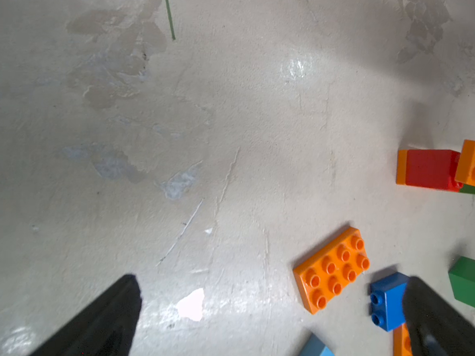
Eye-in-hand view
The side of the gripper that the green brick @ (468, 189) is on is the right.
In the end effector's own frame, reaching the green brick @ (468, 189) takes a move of 6.5 inches to the right, 2.0 inches down and 4.8 inches forward.
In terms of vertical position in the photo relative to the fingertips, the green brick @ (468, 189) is further up.
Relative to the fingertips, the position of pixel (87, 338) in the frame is lower.
